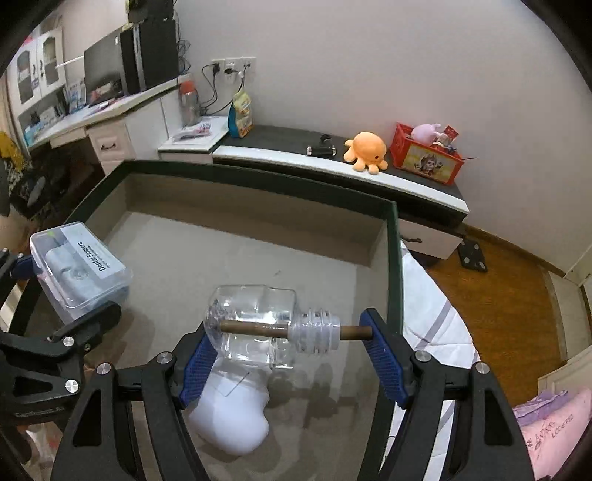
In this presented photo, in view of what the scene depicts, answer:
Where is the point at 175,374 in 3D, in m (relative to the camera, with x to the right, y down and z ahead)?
(-0.040, 0.042, 0.064)

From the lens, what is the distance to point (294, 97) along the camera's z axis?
925 millimetres

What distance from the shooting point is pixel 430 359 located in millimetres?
67

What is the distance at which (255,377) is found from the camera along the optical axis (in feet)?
0.324

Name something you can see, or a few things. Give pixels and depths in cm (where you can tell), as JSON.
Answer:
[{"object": "glass bottle", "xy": [259, 325]}, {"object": "open box", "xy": [394, 259], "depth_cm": 13.7}]

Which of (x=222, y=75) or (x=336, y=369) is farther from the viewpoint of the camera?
(x=222, y=75)

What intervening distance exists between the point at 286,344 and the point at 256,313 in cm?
2.0

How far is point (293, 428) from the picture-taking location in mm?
112

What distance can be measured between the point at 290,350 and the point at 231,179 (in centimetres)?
14.6

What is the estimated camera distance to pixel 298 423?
0.375 feet

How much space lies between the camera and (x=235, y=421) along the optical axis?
0.079 meters

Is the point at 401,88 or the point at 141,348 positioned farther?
the point at 401,88

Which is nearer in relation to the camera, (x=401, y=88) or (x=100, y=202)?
(x=100, y=202)

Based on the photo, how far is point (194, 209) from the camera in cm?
20.7

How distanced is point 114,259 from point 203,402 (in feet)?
0.359

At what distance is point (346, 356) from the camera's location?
0.143 m

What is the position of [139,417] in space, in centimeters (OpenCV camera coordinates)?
(-10.5, 11.3, 10.0)

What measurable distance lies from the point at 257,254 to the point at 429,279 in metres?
0.159
